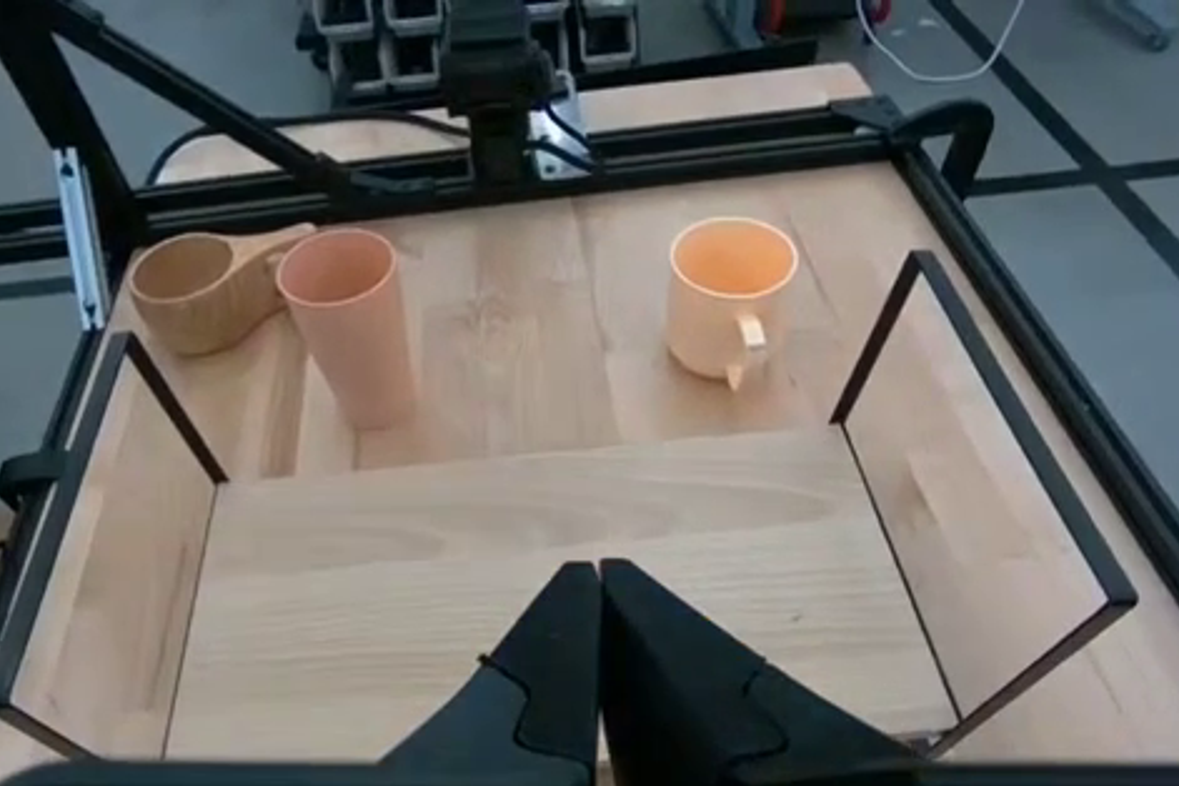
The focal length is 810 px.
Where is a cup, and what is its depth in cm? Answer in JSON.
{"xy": [737, 261], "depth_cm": 57.4}
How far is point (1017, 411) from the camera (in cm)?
33.6
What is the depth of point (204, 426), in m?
0.618
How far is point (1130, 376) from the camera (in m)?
1.624
